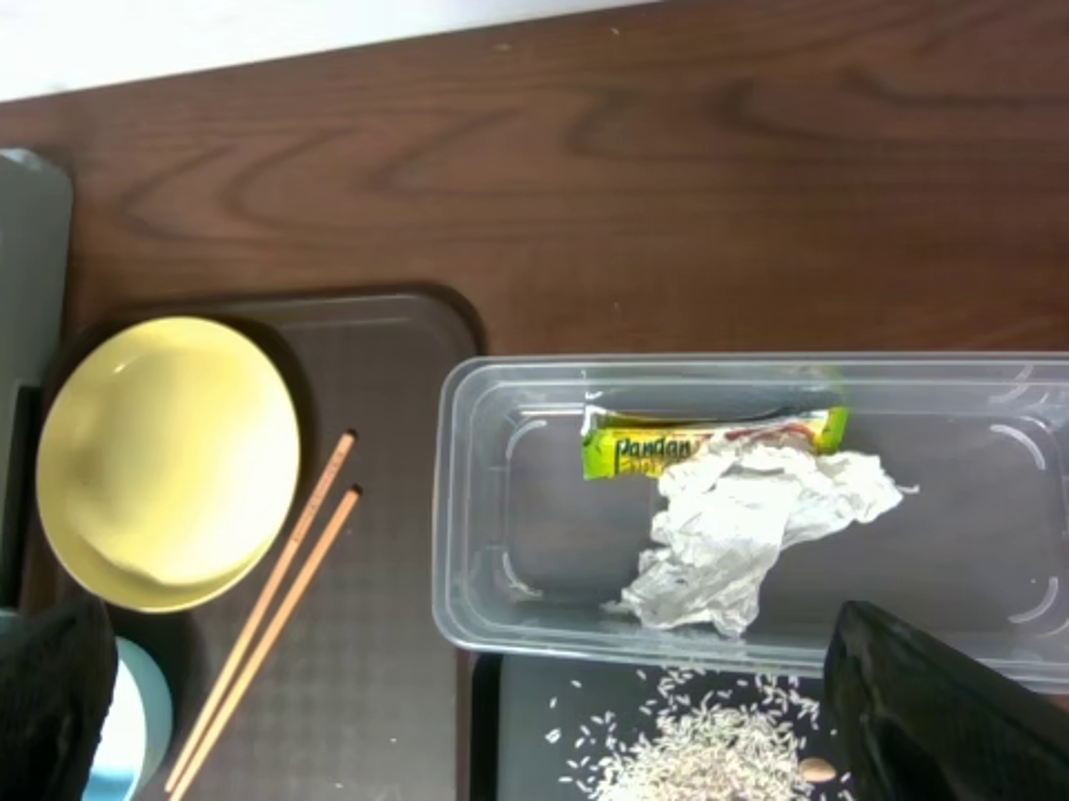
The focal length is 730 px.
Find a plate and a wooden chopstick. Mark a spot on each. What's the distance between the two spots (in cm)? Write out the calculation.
Plate: pixel (168, 452), depth ≈ 47.8 cm
Wooden chopstick: pixel (346, 441), depth ≈ 45.2 cm
Gap across the image ≈ 12.3 cm
Depth gap = 47.8 − 45.2 = 2.6 cm
Straight-line distance = √(gap across the image² + depth gap²) = √(12.3² + 2.6²) = 12.6 cm
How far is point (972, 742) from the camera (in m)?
0.070
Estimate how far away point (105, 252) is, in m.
0.521
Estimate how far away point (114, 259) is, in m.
0.518
